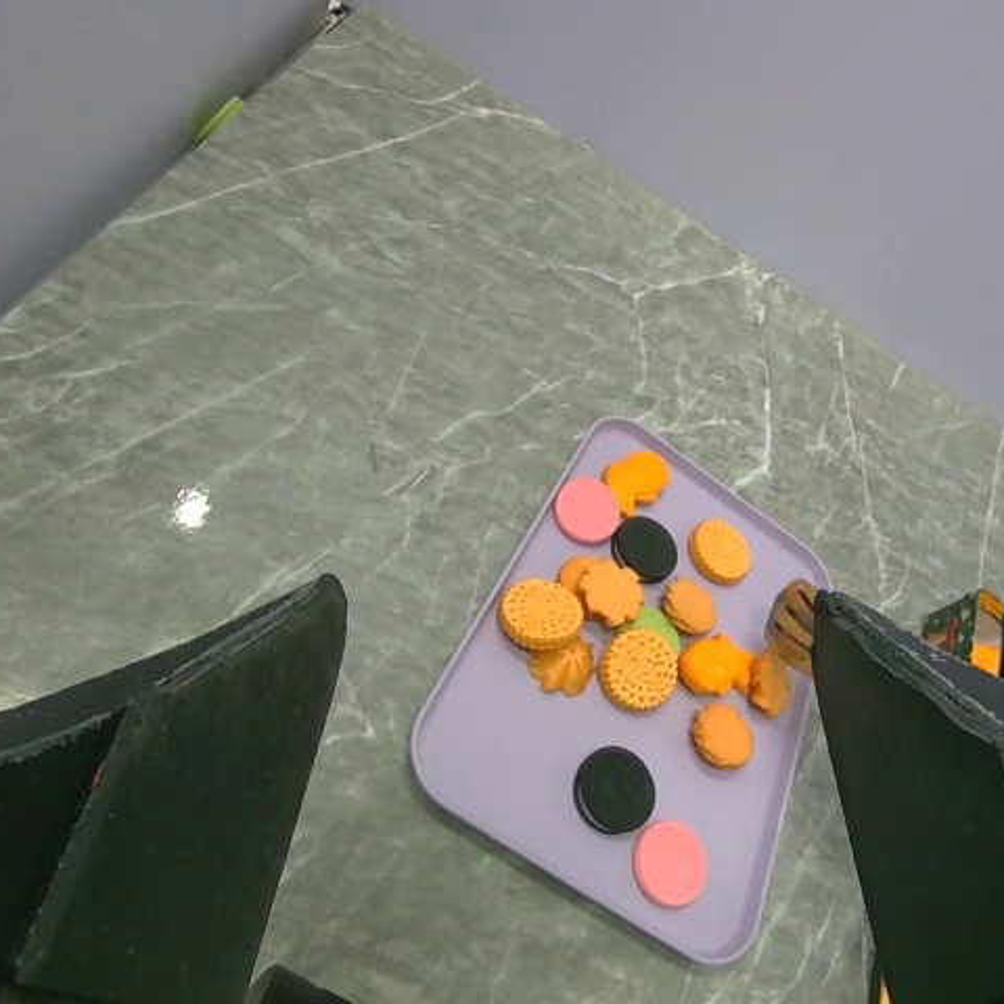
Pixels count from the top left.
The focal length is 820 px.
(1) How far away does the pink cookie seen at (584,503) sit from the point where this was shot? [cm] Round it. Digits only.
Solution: 54
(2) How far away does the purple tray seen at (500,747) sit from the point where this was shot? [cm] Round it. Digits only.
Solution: 44
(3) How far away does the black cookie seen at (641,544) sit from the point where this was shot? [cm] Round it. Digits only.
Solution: 54
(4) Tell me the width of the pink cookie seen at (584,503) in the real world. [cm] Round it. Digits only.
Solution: 4
